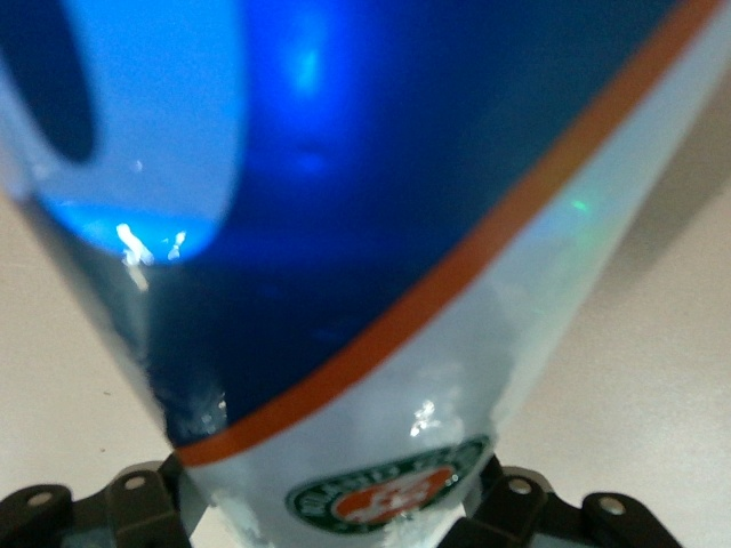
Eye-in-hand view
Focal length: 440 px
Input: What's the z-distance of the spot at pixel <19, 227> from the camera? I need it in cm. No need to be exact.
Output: Roughly 12 centimetres
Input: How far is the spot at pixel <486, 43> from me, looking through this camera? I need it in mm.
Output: Roughly 95 millimetres
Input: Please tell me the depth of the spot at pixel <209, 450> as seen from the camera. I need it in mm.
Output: Roughly 136 millimetres
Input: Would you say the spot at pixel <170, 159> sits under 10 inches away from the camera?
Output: Yes
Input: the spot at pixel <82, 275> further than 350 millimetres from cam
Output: No
